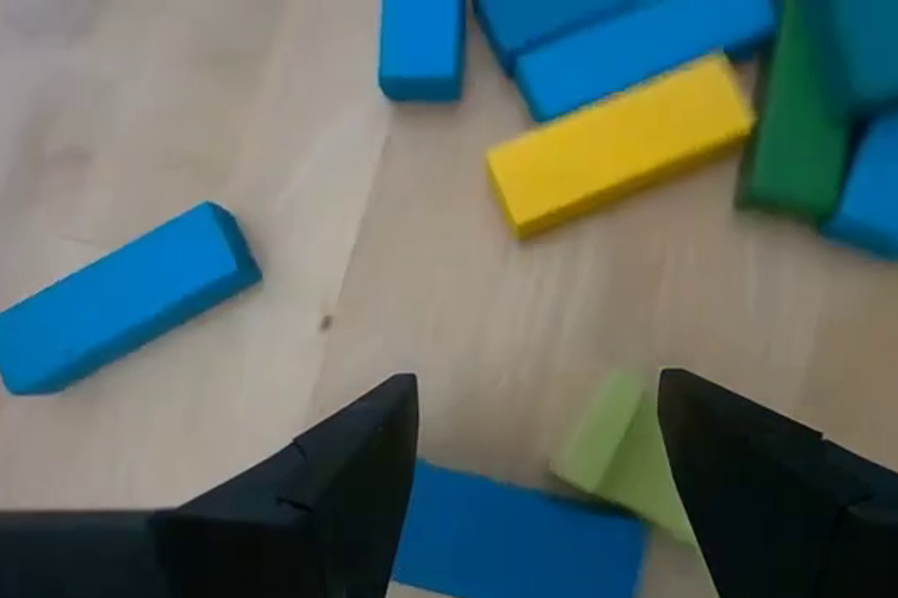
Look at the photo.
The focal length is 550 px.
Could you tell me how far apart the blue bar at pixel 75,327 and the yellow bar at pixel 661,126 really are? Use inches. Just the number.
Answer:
7
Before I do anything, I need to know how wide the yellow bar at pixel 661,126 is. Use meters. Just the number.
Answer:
0.03
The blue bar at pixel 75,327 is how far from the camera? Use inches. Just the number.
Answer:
6
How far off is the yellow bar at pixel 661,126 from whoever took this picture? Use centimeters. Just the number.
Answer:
16
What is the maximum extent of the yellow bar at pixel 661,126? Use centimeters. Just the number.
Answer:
8
